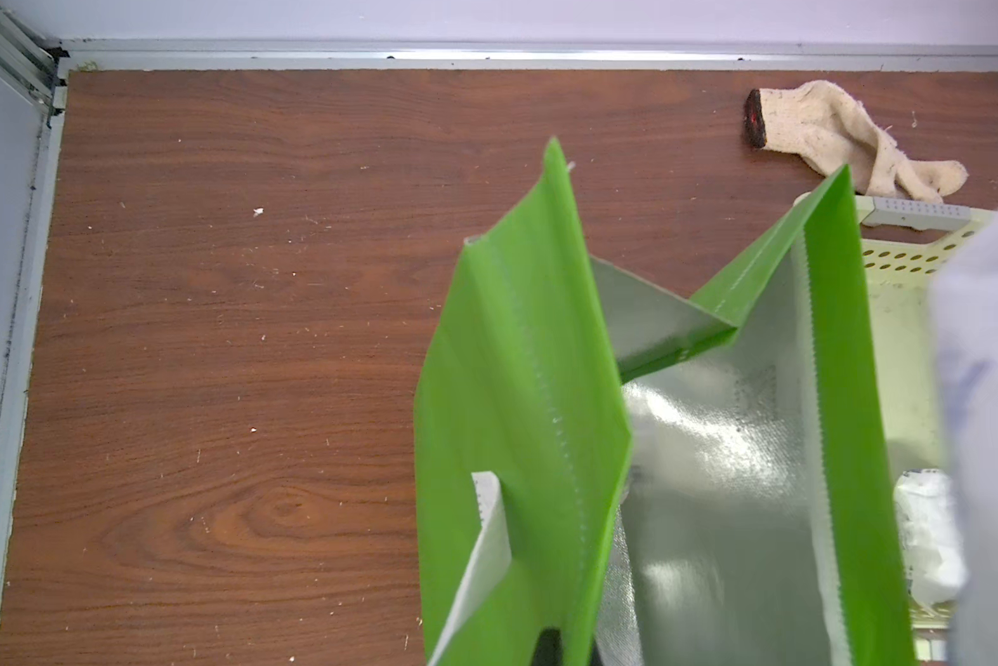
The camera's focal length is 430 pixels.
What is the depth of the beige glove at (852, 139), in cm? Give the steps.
Physical size ≈ 22.1 cm
Endpoints: (749, 95), (961, 186)
Apparent size = sqrt((961 - 749)^2 + (186 - 95)^2) = 231 px
Distance = focal length * physical size / apparent size = 430 * 22.1 / 231 = 41.1 cm
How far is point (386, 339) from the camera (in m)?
0.352
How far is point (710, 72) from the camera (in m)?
0.447
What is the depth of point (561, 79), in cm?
42.9
